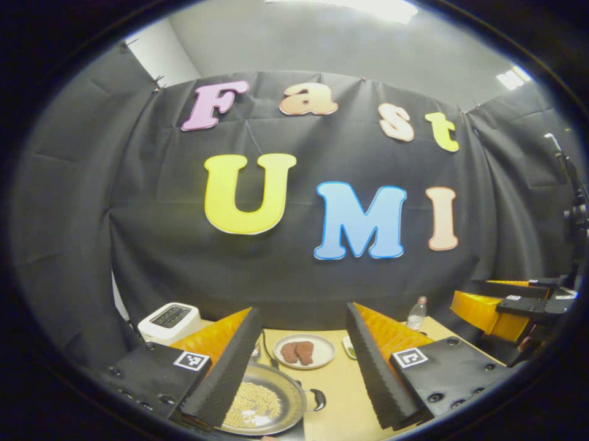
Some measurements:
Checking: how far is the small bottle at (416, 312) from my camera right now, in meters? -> 0.520 meters.
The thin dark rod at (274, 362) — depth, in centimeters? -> 44.8 centimeters.
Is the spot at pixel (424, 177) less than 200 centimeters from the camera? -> Yes.
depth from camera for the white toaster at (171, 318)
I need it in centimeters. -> 44.4 centimeters.
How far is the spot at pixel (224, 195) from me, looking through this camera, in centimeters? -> 69.3 centimeters.
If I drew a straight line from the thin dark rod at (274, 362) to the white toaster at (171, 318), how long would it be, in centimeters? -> 35.4 centimeters.
